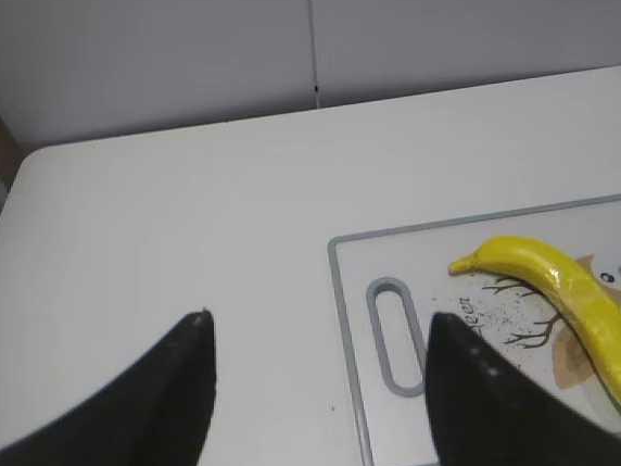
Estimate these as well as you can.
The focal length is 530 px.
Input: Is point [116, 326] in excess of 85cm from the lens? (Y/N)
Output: N
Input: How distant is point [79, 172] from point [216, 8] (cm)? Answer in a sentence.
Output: distance from point [216, 8] to point [79, 172] is roughly 25.6cm
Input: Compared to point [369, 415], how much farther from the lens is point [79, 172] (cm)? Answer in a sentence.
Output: From the camera, point [79, 172] is more distant than point [369, 415] by 23.0cm.
